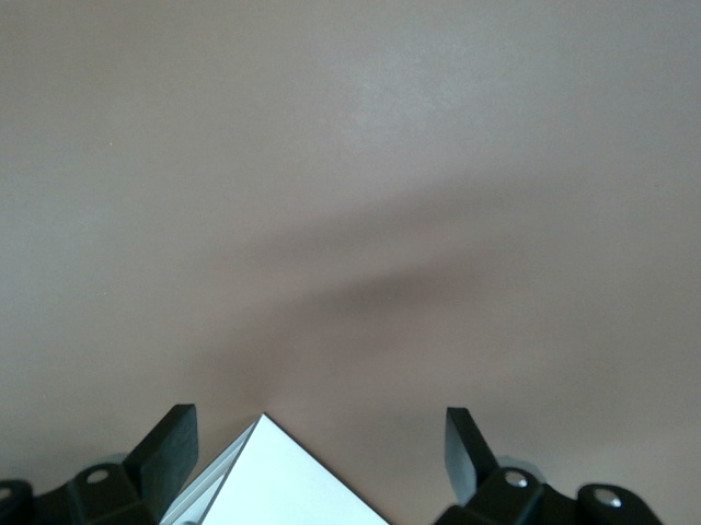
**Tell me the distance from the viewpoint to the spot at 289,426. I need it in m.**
0.489 metres

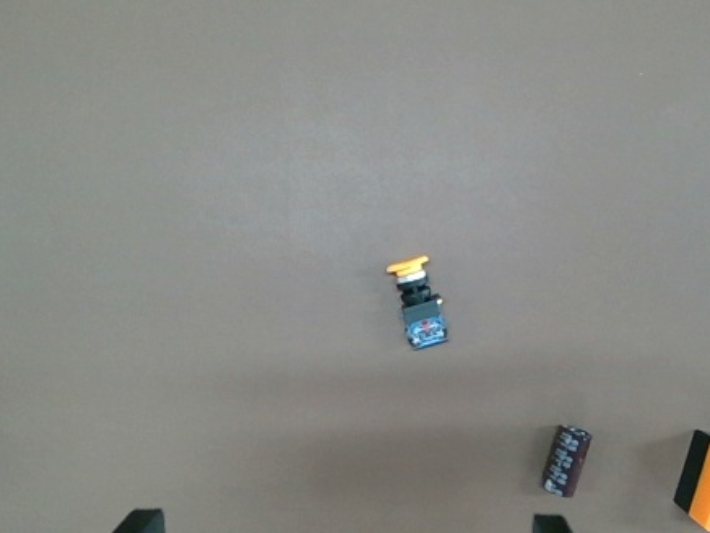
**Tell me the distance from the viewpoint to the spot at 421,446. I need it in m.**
0.588 metres

